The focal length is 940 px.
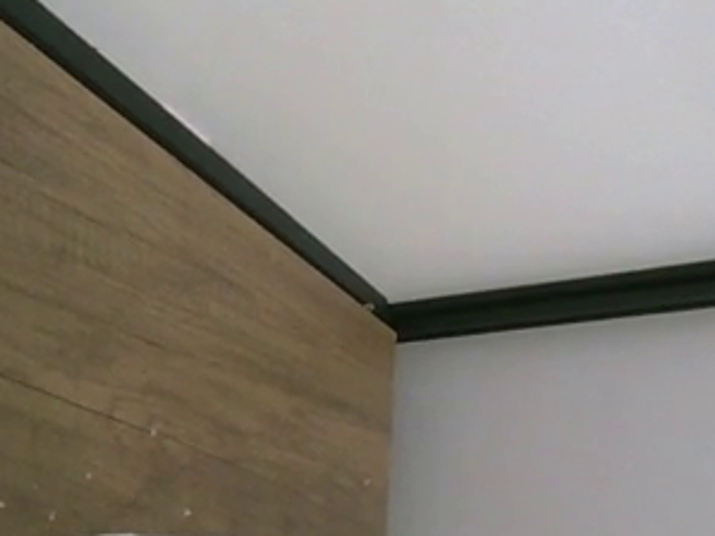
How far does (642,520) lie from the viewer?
0.73 meters

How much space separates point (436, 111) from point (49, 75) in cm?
23.4

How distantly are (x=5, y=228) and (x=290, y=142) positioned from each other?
0.24 m

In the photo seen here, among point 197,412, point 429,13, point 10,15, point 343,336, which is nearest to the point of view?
point 10,15

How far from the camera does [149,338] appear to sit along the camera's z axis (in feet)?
1.70

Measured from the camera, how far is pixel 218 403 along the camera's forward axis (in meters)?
0.57

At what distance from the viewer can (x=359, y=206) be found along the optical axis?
2.327 ft

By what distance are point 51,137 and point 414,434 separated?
1.544 ft

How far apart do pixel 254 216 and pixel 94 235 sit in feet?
0.64

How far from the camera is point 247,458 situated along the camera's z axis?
58.8 centimetres

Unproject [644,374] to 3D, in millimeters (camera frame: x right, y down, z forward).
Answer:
(226, 87, 777)

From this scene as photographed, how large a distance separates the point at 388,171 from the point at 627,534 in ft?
1.09

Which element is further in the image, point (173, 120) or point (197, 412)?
point (173, 120)

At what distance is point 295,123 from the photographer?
61.1cm

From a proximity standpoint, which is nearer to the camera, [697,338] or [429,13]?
[429,13]

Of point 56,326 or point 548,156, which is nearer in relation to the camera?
point 56,326

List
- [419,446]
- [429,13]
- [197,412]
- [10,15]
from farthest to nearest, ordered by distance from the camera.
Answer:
[419,446] → [197,412] → [429,13] → [10,15]

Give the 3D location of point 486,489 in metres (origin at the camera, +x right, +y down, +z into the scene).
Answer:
(0.107, 0.185, 0.788)

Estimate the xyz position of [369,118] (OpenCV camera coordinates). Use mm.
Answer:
(6, -91, 603)

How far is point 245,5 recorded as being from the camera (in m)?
0.51

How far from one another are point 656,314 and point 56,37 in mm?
518

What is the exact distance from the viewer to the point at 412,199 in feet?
2.28

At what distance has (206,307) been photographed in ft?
1.88
